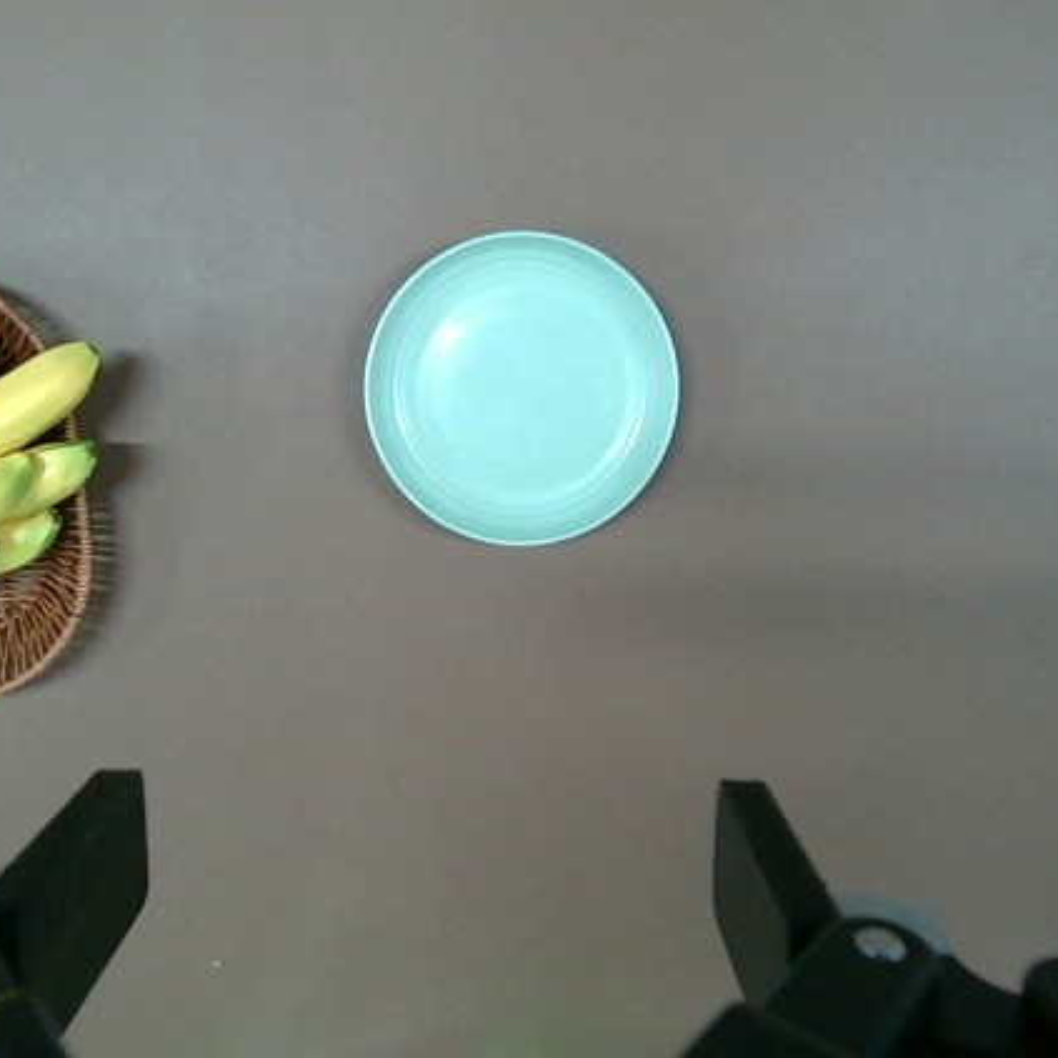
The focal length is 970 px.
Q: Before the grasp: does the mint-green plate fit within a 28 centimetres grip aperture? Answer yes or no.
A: Yes.
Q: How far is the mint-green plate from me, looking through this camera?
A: Around 63.1 centimetres.
